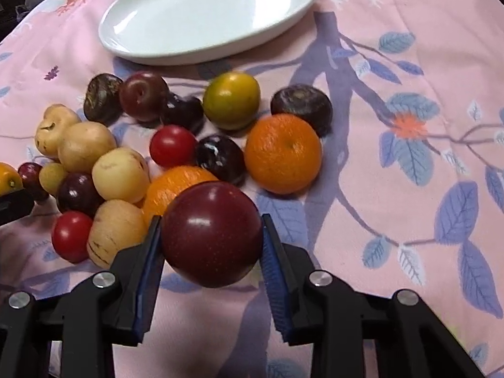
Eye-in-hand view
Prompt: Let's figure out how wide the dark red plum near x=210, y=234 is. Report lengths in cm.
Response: I'd estimate 3.9cm.

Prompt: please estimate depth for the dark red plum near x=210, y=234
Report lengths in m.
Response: 0.100m from the camera.

